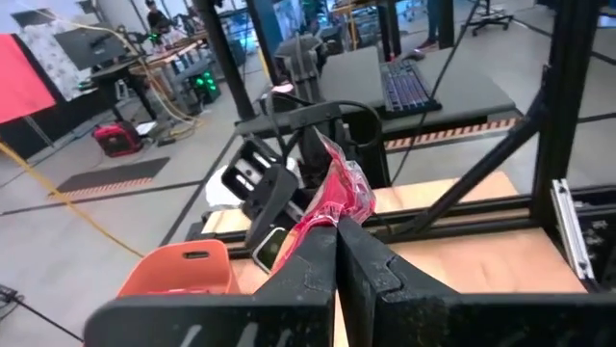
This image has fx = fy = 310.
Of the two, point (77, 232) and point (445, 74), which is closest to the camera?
point (445, 74)

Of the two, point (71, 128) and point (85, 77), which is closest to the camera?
point (85, 77)

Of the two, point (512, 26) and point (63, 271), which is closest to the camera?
point (63, 271)

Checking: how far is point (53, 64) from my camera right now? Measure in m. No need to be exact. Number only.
4.6

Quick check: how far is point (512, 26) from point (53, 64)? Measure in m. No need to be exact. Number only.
6.5

